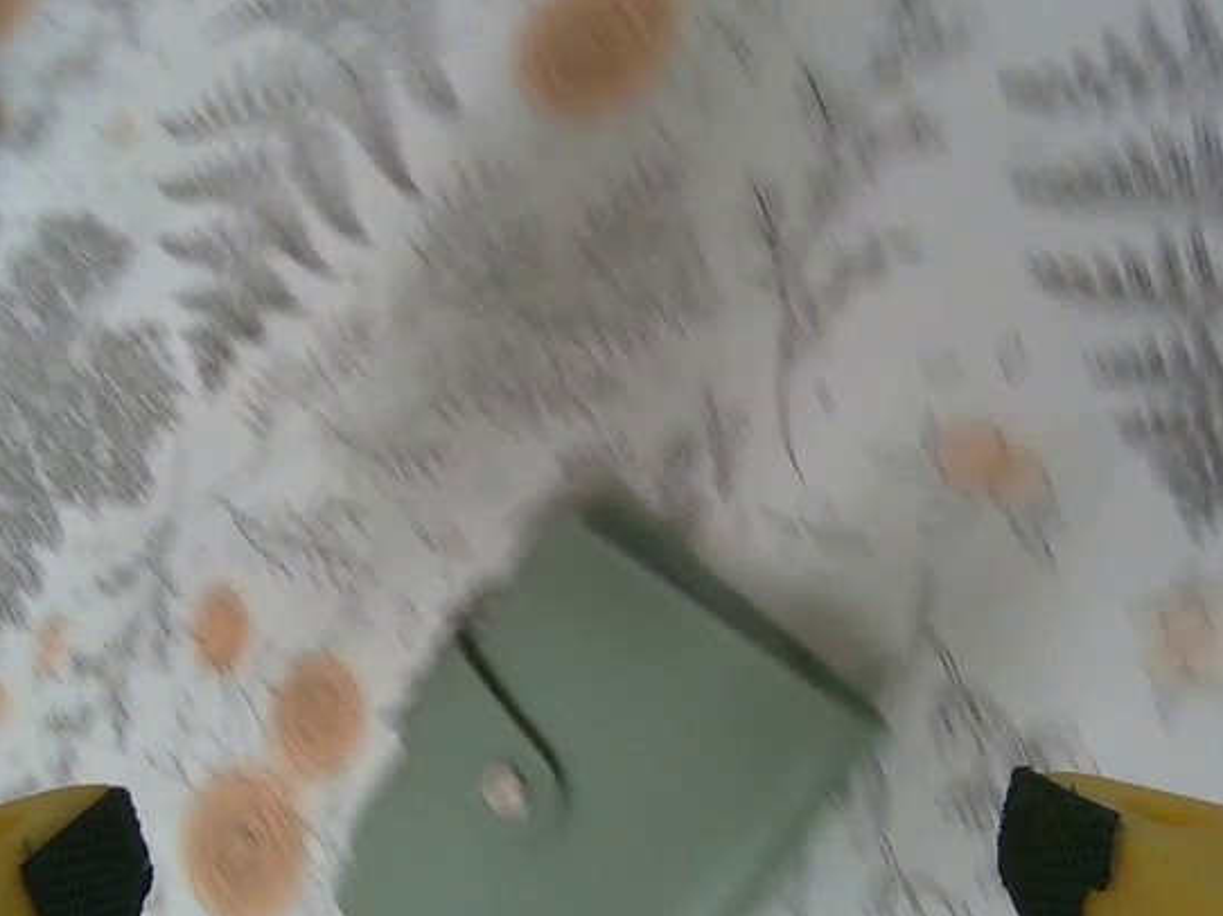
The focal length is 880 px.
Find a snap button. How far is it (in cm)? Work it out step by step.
Pixel: (502, 784)
Edge pixels: (505, 763), (505, 820)
Size in pixels = 820 - 763 = 57 px
Actual size ≈ 1.1 cm
Distance from the camera = focal length × actual size / size in pixels = 880 × 1.1 / 57 = 17.0 cm
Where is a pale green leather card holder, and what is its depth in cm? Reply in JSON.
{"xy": [628, 750], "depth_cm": 16.9}
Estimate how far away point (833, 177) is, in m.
0.181
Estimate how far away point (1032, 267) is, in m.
0.164
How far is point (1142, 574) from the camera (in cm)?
15.1
